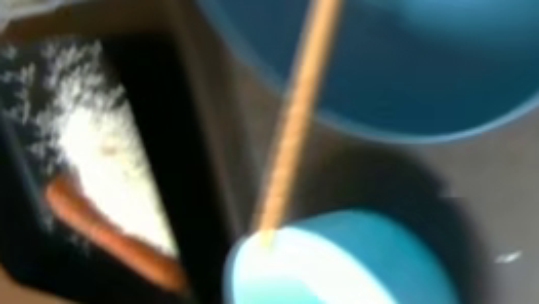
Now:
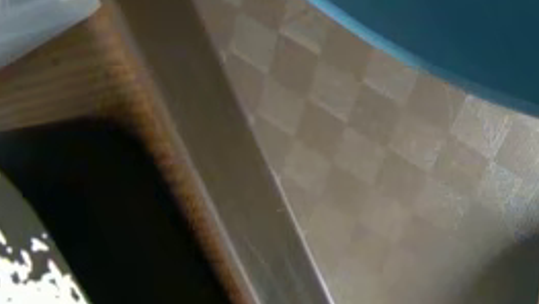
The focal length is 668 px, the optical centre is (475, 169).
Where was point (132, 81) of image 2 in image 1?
[178, 20]
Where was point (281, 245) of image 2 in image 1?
[235, 125]
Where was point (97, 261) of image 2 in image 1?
[146, 112]
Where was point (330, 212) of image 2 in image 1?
[261, 114]
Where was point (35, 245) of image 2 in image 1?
[119, 88]
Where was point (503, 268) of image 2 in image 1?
[331, 163]
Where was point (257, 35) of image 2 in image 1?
hidden
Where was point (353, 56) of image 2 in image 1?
hidden
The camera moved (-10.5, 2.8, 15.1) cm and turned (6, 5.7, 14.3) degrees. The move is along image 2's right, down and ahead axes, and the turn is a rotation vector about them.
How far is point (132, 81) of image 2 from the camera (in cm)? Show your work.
Same point in image 1: (178, 20)
Lens distortion: small
Without the rotation = (178, 20) rotated by (-6, -5.7, -14.3) degrees = (79, 174)
Parallax in y = 174 - 81 = 93 px
Pixels from centre = 174 - 169 = 5 px
Depth = (focal length × move down - pixels from centre × move ahead) / parallax = (668 × 2.8 - 5 × 15.1) / 93 = (1870.4 - 75.5) / 93 = 1794.9 / 93 = 19.3 cm
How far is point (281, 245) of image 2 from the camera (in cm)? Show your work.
Same point in image 1: (235, 125)
Lens distortion: small
Without the rotation = (235, 125) rotated by (-6, -5.7, -14.3) degrees = (162, 266)
Parallax in x = 162 - 281 = -119 px
Pixels from centre = 162 - 475 = -313 px
Depth = (focal length × move right - pixels from centre × move ahead) / parallax = (668 × (-10.5) - (-313) × 15.1) / (-119) = (-7014 - (-4726.3)) / (-119) = -2287.7 / (-119) = 19.2 cm
